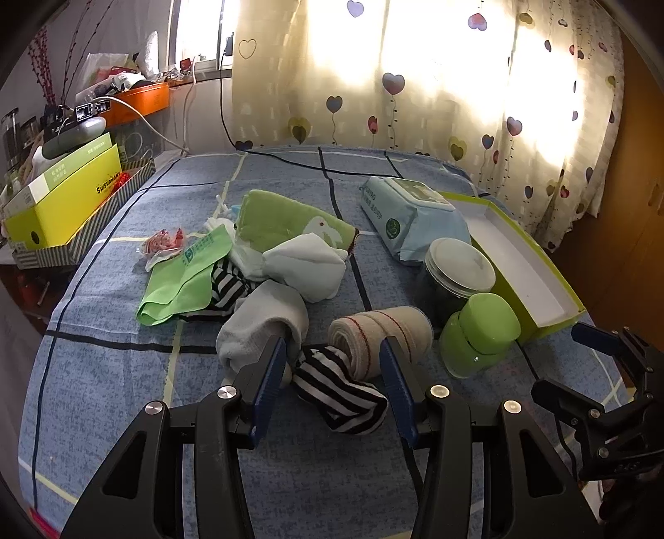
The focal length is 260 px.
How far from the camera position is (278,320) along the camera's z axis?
15.4cm

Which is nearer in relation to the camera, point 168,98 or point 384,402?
point 384,402

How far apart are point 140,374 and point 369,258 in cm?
25.7

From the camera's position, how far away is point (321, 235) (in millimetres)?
234

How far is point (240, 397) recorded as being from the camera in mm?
73

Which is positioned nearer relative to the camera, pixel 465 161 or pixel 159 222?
pixel 159 222

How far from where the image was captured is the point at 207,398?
70 millimetres

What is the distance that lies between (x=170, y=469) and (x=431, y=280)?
215mm

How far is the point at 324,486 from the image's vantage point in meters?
0.120

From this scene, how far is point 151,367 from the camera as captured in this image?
6.25 inches

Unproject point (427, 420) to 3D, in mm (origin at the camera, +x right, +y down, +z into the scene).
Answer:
(31, 45, 67)

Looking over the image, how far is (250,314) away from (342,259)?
3.41 inches

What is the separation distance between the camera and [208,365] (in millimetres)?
173

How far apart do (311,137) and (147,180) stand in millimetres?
406

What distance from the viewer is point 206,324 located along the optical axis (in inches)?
7.82

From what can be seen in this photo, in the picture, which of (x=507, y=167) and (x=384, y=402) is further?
(x=507, y=167)

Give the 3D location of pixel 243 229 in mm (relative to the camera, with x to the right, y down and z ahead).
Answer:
(-77, -44, 217)

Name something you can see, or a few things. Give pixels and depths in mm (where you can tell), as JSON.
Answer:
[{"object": "grey sock", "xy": [262, 328], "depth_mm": 148}, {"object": "white sock", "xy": [307, 265], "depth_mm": 192}, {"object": "green cloth", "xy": [179, 282], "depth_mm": 215}, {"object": "green towel", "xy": [282, 220], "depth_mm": 225}, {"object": "beige rolled sock", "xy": [382, 332]}, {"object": "striped sock", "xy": [340, 394], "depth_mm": 137}]
